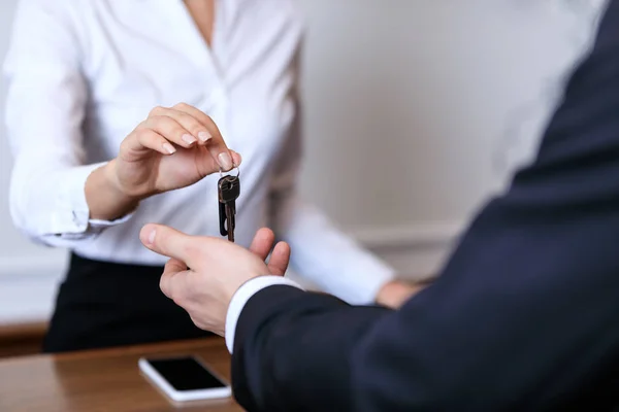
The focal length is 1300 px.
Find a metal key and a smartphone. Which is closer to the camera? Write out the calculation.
Metal key: pixel (228, 204), depth ≈ 134.9 cm
Smartphone: pixel (185, 378), depth ≈ 158.8 cm
Depths: 134.9 < 158.8
Answer: metal key
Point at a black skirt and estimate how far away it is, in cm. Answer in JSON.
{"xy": [113, 308], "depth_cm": 179.5}
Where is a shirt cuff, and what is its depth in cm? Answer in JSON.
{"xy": [78, 205], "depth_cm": 152.3}
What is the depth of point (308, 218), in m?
1.975
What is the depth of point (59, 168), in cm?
155.6
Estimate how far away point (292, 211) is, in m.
1.968
